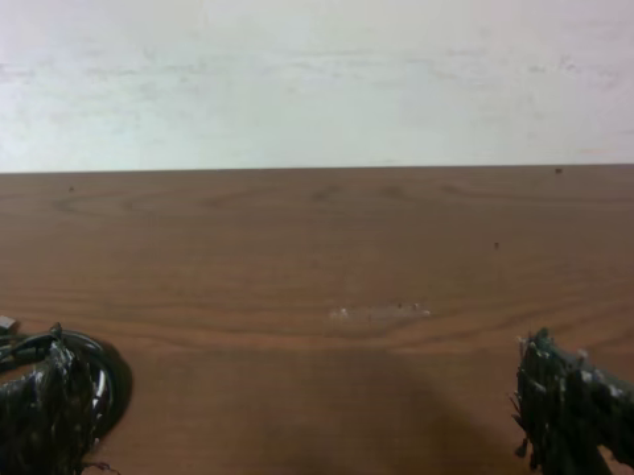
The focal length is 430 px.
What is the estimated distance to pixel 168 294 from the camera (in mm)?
382

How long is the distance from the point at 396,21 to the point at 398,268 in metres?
0.31

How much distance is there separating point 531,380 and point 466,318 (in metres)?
0.28

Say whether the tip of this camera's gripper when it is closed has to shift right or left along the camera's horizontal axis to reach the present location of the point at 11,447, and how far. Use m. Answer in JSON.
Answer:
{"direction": "left", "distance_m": 0.047}

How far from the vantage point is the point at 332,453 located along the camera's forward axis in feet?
0.84

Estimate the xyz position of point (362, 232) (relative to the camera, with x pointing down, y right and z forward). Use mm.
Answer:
(-5, 48, 461)

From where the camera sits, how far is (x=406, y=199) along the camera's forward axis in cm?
52.4

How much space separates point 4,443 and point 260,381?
243 mm

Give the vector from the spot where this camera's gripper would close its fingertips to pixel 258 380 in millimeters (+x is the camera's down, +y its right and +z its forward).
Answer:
(67, -37, 206)

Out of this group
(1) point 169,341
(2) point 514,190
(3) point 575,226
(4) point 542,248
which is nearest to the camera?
(1) point 169,341

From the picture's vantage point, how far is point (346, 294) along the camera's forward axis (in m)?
0.38

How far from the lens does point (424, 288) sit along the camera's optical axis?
38.2 centimetres

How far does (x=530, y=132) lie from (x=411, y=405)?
17.86 inches

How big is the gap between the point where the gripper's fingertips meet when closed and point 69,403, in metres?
0.05

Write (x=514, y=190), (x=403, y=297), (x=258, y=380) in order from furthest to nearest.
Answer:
(x=514, y=190)
(x=403, y=297)
(x=258, y=380)

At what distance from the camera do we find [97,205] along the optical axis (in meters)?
0.53

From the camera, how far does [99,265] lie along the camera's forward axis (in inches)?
16.66

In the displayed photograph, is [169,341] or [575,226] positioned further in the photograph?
[575,226]

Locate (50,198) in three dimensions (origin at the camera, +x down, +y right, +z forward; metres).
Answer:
(-0.052, -0.357, 0.555)

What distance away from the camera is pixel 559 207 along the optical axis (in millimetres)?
499

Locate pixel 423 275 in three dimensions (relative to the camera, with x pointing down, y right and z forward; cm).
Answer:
(3.5, 9.7, 39.9)

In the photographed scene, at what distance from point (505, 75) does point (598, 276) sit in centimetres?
28.6

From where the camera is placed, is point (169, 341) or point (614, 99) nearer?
point (169, 341)

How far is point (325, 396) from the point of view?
0.29 metres

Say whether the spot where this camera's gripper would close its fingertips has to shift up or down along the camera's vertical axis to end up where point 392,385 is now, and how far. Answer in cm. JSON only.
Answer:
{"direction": "down", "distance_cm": 6.7}

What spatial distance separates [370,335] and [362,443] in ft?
0.30

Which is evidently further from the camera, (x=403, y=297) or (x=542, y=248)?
(x=542, y=248)
